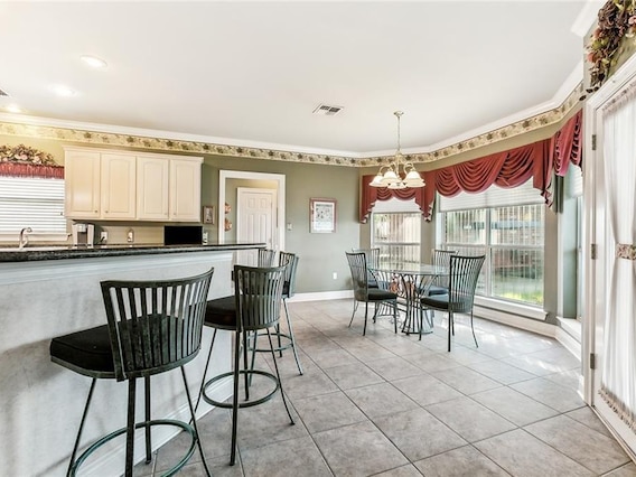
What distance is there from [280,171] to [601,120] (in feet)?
14.4

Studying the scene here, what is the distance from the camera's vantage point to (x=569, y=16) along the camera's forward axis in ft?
7.71

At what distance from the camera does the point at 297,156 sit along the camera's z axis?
19.3 ft

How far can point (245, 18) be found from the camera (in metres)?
2.40

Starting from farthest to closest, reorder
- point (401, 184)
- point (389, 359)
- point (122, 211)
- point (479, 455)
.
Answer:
point (122, 211)
point (401, 184)
point (389, 359)
point (479, 455)

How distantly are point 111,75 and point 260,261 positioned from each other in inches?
91.2

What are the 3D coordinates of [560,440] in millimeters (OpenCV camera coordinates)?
(1413, 1177, 1929)

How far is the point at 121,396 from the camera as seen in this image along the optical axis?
1.72 metres

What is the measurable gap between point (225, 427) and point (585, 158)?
122 inches

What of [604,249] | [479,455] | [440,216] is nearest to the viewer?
[479,455]

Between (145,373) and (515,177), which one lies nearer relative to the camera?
(145,373)

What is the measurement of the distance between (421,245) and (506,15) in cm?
385

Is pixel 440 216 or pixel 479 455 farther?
pixel 440 216

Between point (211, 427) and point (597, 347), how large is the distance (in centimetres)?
259

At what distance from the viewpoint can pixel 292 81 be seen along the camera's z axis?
3.34 metres

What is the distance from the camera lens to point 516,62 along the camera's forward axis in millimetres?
2958

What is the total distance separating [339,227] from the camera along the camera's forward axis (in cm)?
615

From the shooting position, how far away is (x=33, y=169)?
14.7 ft

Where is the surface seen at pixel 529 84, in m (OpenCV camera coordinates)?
(2.17, -1.58, 3.40)

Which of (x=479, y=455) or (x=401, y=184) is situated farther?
(x=401, y=184)

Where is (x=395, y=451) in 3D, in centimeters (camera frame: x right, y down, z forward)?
(43, 118, 184)

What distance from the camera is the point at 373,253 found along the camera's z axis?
5.35 meters

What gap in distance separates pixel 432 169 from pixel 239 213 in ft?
11.2
